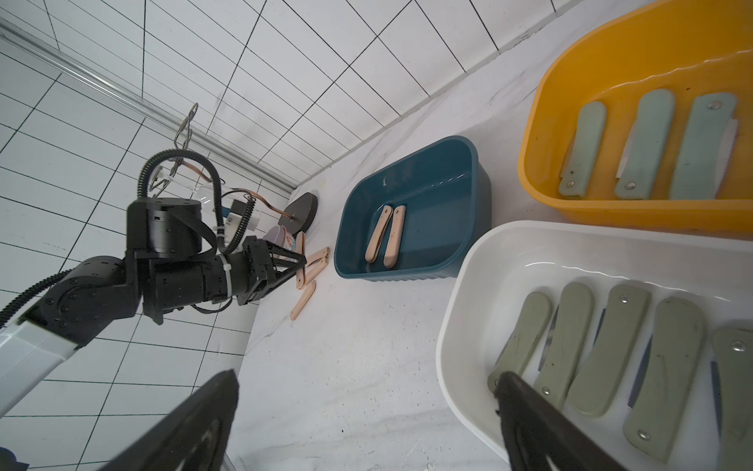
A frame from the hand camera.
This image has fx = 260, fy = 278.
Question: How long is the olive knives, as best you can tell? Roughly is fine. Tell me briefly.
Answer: The length of the olive knives is about 10 centimeters.

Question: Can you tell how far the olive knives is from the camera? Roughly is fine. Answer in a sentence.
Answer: Relative to the camera, the olive knives sit at a depth of 20 centimeters.

